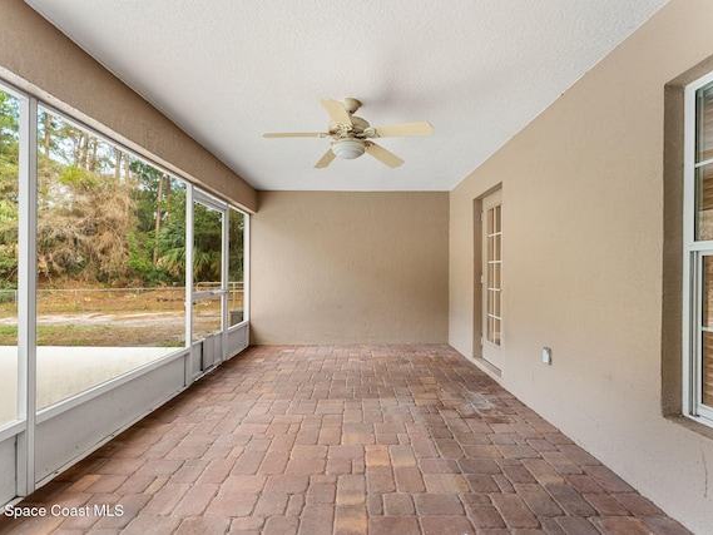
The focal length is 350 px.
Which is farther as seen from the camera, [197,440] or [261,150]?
[261,150]

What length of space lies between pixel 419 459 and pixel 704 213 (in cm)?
202

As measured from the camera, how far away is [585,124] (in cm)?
233

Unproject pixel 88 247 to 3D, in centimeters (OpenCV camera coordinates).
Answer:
(-197, -15, 253)

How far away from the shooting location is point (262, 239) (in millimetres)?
5608

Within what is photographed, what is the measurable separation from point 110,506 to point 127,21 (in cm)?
252

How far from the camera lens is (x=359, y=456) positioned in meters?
2.22

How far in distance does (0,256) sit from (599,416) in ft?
11.7

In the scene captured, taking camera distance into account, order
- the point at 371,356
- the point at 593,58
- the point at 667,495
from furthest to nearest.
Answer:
the point at 371,356, the point at 593,58, the point at 667,495

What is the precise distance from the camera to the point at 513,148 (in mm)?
3408

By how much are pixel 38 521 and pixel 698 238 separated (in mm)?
3449

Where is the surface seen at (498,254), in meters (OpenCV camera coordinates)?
(1.70, -0.15, 4.16)

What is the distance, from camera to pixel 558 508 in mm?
1751

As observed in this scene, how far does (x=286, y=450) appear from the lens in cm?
229

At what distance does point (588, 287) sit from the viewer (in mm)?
2312

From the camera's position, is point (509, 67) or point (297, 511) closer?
point (297, 511)

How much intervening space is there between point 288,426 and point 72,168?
237cm

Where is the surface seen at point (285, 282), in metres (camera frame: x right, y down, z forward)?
(-1.17, 0.25, 5.61)

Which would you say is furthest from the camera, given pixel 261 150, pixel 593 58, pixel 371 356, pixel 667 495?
pixel 371 356

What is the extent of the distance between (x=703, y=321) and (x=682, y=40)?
1.35m

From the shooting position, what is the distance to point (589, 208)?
229 cm

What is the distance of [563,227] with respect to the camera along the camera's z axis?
2597mm
